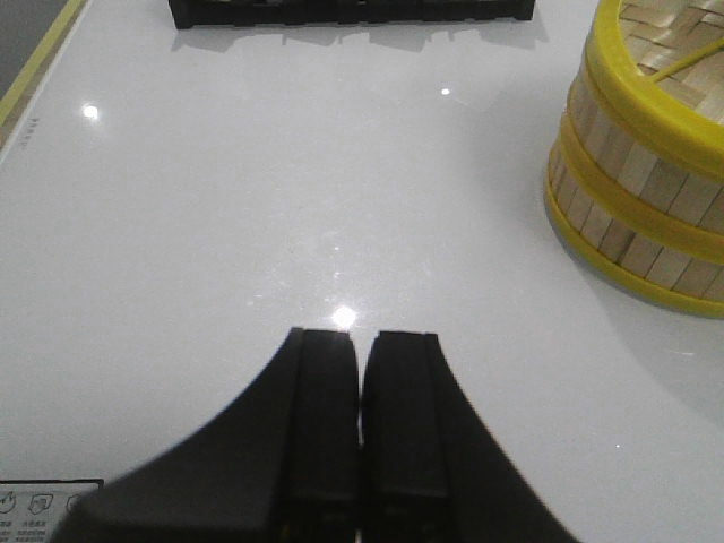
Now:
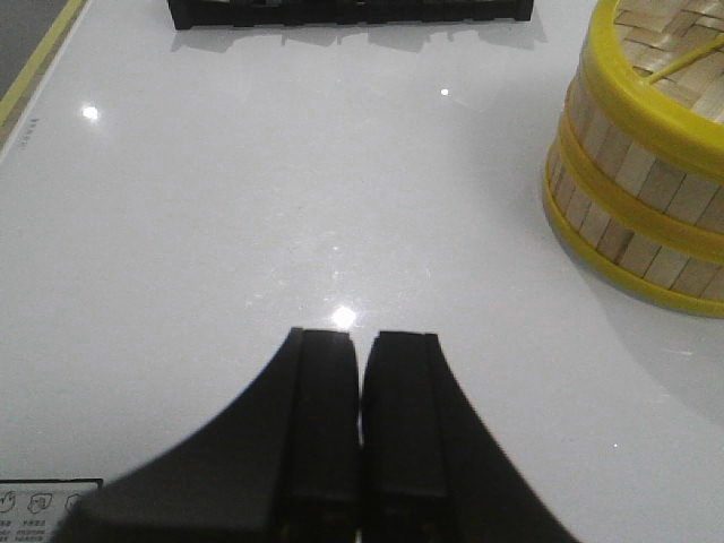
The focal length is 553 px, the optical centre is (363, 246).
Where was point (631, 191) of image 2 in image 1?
[633, 192]
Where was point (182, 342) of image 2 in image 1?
[183, 342]
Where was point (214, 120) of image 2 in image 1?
[215, 120]
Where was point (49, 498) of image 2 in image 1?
[49, 498]
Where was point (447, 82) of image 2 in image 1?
[448, 81]
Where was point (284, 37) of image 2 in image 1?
[285, 37]
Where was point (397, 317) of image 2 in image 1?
[398, 317]
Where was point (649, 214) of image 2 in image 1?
[651, 214]
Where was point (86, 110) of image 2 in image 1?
[87, 109]
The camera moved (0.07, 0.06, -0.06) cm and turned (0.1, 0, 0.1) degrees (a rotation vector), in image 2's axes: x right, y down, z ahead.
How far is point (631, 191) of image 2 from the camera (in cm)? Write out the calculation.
In image 1: (633, 192)
Lens distortion: small
Corrected for the turn = (633, 192) rotated by (-0.1, 0, -0.1) degrees = (633, 193)
Shift in x = 633 - 631 = 2 px, too small to triangulate
Depth by eye: about 34.9 cm
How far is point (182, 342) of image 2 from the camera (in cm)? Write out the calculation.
In image 1: (183, 342)
Lens distortion: small
Corrected for the turn = (183, 342) rotated by (-0.1, 0, -0.1) degrees = (183, 343)
Shift in x = 183 - 182 = 1 px, too small to triangulate
Depth by eye: about 38.1 cm
